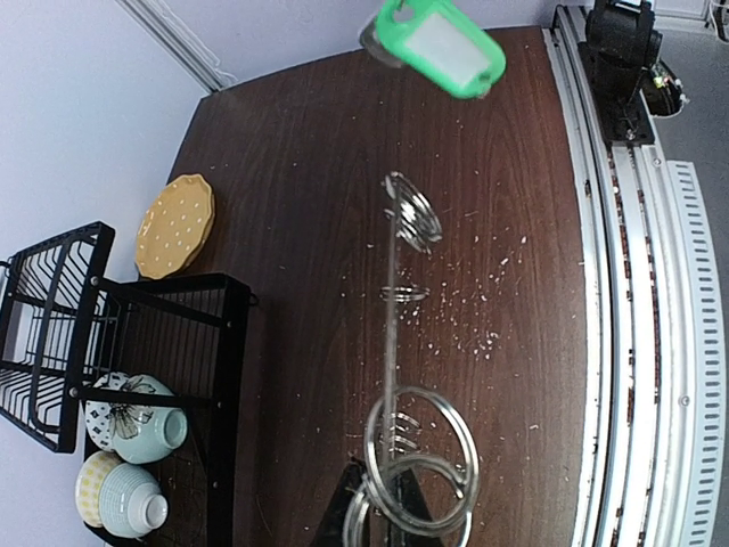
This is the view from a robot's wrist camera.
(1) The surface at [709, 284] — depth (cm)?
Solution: 30.4
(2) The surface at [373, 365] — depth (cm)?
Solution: 41.3
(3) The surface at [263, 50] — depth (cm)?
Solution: 66.7
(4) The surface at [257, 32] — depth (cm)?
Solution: 62.1
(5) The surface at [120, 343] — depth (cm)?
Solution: 54.2
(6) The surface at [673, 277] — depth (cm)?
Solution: 32.3
